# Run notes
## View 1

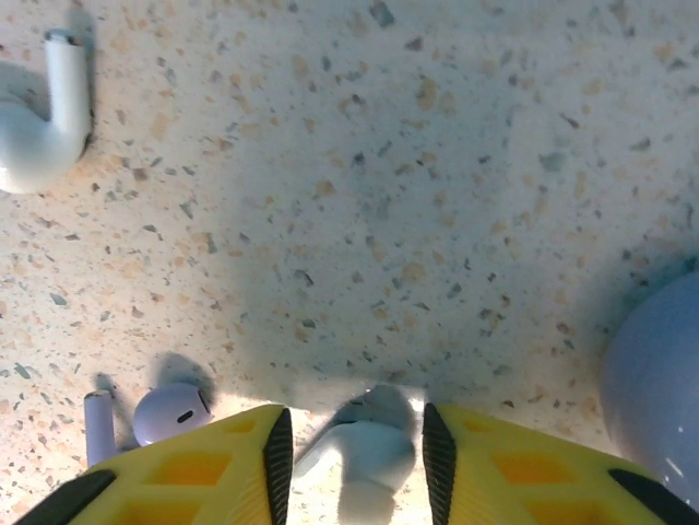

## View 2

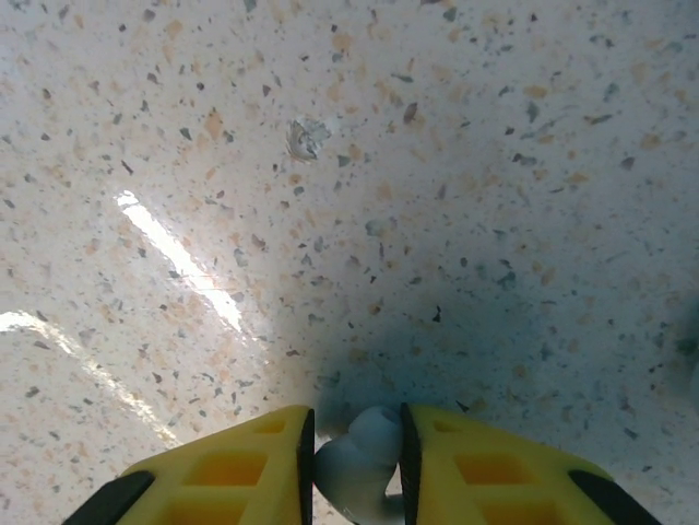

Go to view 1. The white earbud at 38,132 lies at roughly 0.084 m from the camera.
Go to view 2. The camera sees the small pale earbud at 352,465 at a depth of 0.082 m.
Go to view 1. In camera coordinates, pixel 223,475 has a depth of 0.062 m.
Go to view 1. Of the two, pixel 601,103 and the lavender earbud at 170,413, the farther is the lavender earbud at 170,413.
